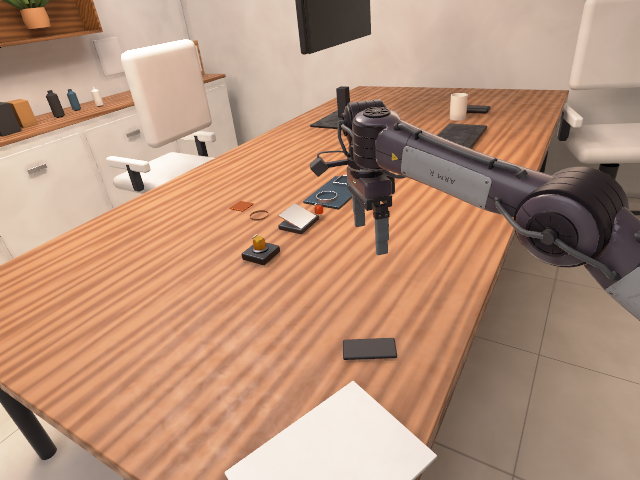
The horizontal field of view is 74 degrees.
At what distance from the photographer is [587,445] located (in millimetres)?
1491

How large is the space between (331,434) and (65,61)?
3698 millimetres

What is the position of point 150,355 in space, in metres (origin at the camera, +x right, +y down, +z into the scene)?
(-0.405, 0.276, 1.019)

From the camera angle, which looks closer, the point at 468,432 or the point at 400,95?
the point at 468,432

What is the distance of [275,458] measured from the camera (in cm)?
75.6

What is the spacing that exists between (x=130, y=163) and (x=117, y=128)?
0.96m

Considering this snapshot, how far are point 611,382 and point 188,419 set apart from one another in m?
1.67

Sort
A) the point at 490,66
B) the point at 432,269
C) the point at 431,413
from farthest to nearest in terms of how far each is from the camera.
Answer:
the point at 490,66, the point at 432,269, the point at 431,413

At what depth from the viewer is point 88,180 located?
3.05m

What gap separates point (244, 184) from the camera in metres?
1.88

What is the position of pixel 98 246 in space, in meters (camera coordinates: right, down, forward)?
(-0.788, 0.023, 1.516)

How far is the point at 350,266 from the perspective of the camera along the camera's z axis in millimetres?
1260

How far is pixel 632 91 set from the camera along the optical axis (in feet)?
8.81

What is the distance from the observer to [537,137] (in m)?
2.04

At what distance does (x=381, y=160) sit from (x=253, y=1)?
374.6 cm

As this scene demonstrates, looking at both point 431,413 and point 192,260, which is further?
point 192,260

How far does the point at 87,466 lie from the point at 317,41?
2136 millimetres

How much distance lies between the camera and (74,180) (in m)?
2.96

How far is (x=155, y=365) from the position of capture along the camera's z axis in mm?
989

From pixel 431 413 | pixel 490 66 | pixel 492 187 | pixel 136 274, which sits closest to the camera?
pixel 492 187

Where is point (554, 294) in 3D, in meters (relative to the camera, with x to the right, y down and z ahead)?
(1.200, 0.279, 2.182)

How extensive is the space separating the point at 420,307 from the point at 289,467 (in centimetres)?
50.7

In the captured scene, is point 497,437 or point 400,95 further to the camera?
point 400,95
